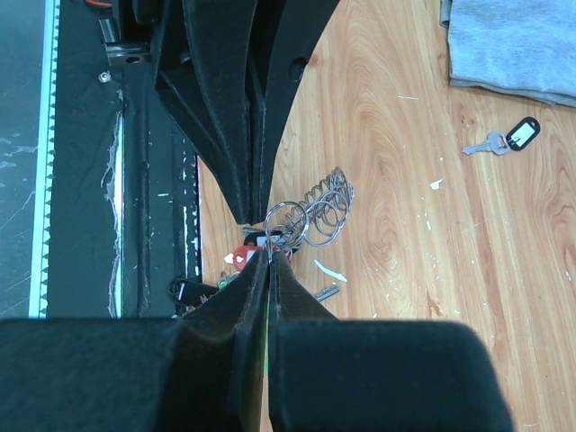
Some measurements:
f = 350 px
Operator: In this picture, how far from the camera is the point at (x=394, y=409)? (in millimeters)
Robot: 29 mm
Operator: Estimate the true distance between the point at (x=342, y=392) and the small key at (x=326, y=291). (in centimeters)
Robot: 28.1 cm
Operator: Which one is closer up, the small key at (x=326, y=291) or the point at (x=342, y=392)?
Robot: The point at (x=342, y=392)
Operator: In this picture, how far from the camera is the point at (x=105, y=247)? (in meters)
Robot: 0.284 m
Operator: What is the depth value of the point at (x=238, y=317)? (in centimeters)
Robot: 8.0 cm
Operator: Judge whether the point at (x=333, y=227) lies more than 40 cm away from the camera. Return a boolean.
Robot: False
